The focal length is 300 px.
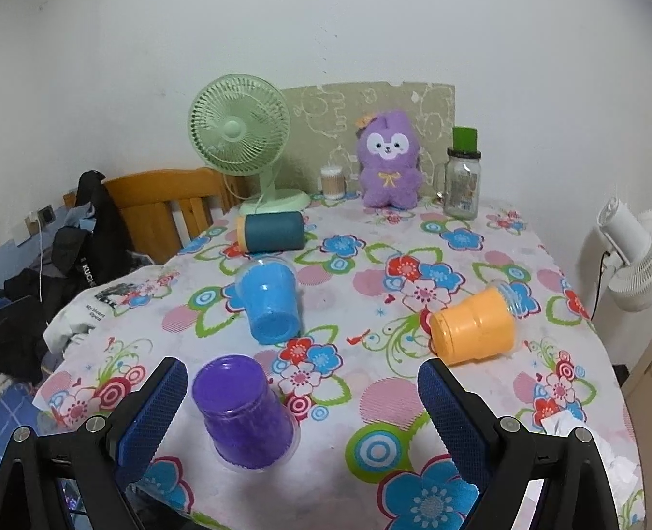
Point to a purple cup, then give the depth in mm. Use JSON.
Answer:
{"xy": [244, 417], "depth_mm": 162}

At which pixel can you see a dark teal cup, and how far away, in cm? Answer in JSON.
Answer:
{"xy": [273, 231], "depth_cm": 48.1}

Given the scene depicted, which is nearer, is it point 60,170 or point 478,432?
point 478,432

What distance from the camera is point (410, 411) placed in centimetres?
23.0

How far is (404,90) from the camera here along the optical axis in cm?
58.8

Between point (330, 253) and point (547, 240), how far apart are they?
0.640m

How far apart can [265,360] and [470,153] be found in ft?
1.677

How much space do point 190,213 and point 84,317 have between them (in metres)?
0.479

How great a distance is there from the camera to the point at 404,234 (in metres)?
0.523

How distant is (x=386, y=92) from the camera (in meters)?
0.600

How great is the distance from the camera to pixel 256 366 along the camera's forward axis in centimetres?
18.8

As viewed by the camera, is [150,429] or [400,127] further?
[400,127]

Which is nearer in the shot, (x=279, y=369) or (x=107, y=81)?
(x=279, y=369)

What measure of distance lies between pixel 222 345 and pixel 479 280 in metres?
0.352

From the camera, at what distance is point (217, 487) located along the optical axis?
0.569 ft

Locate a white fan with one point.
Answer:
[640, 257]

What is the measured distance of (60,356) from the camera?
0.506 metres

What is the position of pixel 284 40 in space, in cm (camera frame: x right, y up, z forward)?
(-8.7, 55.2, 57.1)

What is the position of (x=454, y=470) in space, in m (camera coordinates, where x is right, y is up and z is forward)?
(0.104, -0.156, 0.174)

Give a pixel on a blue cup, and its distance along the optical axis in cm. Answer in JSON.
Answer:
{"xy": [273, 303], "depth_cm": 29.5}

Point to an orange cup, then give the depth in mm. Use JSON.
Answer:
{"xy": [473, 327], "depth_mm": 241}

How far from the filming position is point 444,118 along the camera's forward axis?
596mm
